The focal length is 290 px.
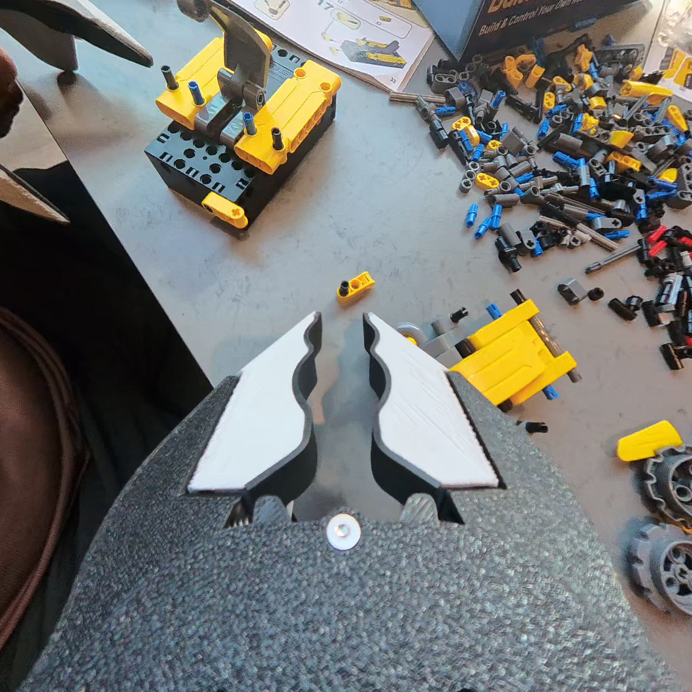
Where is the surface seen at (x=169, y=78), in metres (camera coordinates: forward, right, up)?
(0.147, -0.089, 0.135)

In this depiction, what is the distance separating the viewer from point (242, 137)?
0.150 metres

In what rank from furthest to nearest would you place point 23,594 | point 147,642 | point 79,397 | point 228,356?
point 79,397 → point 23,594 → point 228,356 → point 147,642

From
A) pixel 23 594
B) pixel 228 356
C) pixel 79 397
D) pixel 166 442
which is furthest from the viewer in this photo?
pixel 79 397

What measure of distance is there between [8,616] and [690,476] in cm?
38.8

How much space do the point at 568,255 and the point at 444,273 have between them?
86mm

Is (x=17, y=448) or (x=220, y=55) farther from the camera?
(x=17, y=448)

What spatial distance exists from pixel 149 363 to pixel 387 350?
26.3 centimetres

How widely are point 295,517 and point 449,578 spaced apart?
0.369 feet

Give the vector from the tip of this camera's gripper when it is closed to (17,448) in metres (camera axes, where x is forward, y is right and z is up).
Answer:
(0.036, -0.212, -0.081)

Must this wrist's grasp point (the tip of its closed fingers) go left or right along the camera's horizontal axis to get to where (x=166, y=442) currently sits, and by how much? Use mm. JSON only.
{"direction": "left", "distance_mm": 44}

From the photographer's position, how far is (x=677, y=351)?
0.571 feet

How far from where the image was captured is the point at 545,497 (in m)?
0.061

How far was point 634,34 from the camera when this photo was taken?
245 millimetres

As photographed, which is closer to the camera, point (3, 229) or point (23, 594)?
point (23, 594)

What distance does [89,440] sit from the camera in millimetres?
226

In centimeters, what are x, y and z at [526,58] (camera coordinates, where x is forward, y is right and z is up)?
(21.7, 13.5, 21.4)

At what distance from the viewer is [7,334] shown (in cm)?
22.3

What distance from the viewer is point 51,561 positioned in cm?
19.2

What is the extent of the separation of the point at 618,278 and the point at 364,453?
0.650 feet

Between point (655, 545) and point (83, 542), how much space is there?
33.5 centimetres

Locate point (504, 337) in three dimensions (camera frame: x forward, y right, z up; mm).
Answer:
(141, 77, 4)

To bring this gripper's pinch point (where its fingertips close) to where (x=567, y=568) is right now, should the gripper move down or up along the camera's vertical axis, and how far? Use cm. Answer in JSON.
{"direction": "down", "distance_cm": 5.3}

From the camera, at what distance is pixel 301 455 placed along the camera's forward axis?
0.227 ft

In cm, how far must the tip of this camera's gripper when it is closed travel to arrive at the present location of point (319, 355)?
2.5

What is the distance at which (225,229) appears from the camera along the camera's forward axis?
172 millimetres

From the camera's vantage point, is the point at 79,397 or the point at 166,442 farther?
the point at 79,397
